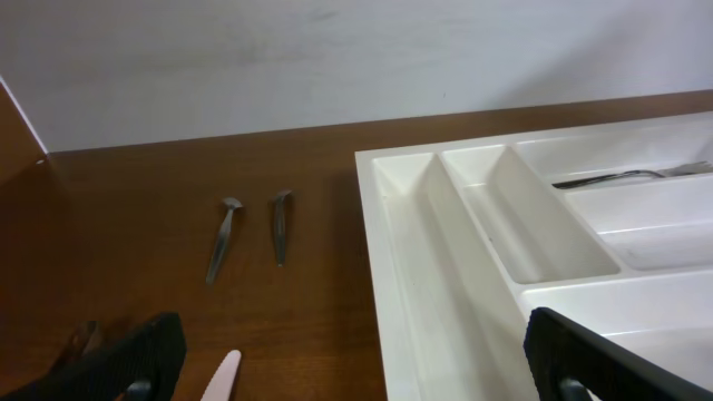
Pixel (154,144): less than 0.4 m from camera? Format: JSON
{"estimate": false}

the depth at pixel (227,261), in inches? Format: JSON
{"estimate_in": 14.1}

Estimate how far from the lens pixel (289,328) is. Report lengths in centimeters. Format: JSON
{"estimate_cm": 28.9}

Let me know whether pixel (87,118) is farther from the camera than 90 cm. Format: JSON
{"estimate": false}

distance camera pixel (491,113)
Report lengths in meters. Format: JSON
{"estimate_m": 0.593}

